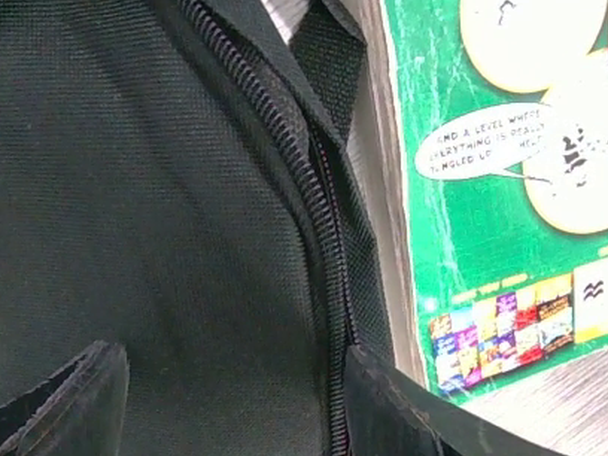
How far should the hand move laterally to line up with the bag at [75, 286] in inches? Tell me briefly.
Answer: Should be 1.7 inches left.
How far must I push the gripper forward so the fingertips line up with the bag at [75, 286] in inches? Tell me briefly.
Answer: 0.8 inches more.
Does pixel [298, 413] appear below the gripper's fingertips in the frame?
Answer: Yes.
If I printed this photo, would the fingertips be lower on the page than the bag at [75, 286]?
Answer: Yes.
